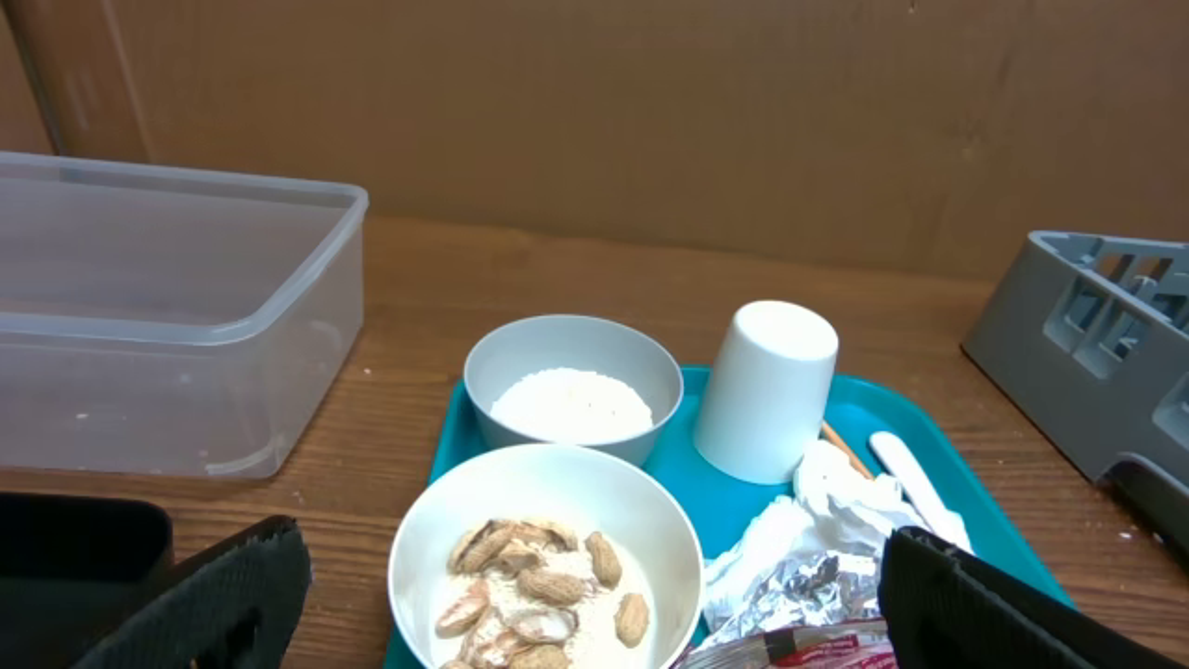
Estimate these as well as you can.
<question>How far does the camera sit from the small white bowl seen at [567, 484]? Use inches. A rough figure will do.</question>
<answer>11</answer>
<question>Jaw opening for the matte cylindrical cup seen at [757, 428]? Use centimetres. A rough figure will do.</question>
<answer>6</answer>
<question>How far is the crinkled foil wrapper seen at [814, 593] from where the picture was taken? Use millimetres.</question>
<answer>249</answer>
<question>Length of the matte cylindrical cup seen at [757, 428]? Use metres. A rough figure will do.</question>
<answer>0.10</answer>
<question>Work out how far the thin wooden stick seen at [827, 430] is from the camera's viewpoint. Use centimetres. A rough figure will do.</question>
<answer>36</answer>
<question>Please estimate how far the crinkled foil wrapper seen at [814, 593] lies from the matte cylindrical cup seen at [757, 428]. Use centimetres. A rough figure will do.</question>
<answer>9</answer>
